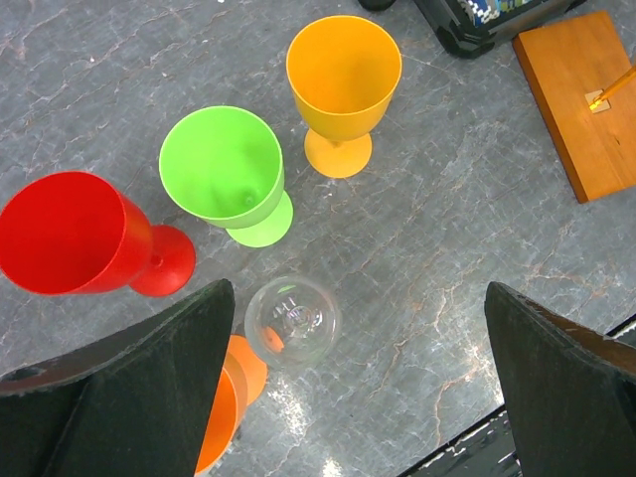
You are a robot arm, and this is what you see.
Hit the red cup @ (79, 243) sideways toward the nearest side edge of the frame. Which way is that, left or right?
=> left
To put a marker next to the red cup @ (79, 243) on the side nearest the green cup @ (221, 163), should it go on the right or left of the red cup @ (79, 243) in the photo?
=> right
